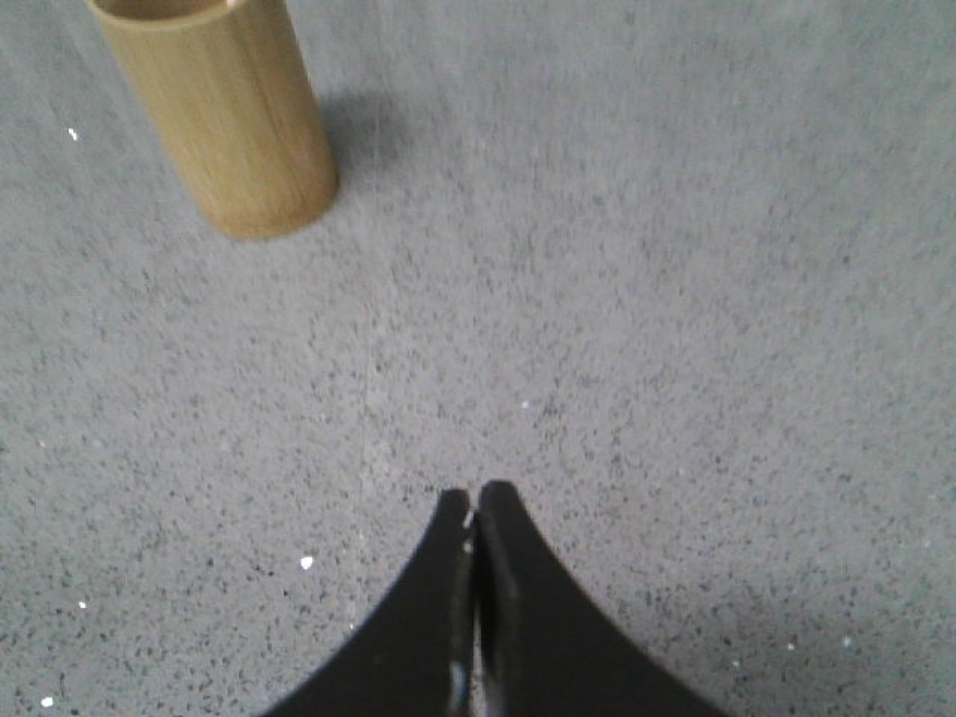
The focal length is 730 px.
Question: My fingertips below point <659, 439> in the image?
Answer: Yes

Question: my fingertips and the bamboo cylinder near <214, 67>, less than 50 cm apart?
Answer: Yes

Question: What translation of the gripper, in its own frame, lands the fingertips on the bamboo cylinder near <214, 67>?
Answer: Left: 11.2 cm, up: 6.9 cm, forward: 22.8 cm

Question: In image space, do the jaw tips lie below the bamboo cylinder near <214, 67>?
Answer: Yes

